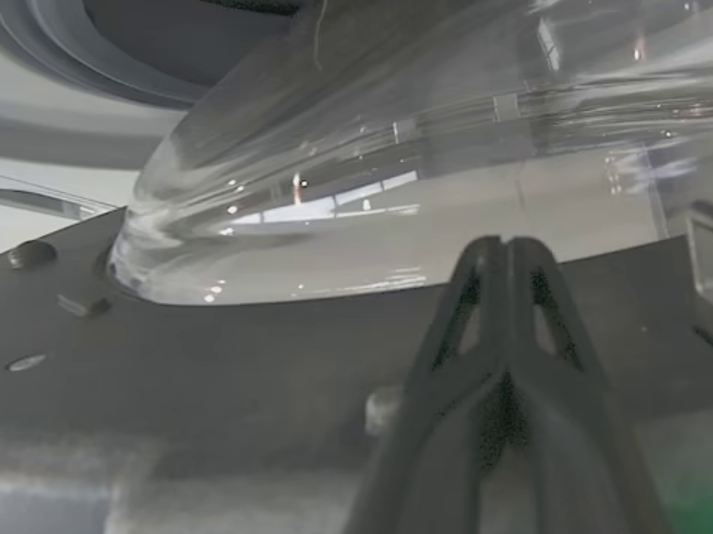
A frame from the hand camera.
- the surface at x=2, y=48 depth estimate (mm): 292
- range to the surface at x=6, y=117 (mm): 368
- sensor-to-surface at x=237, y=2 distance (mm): 375
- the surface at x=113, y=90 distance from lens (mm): 352
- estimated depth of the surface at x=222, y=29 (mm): 371
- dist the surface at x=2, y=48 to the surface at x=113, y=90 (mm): 63
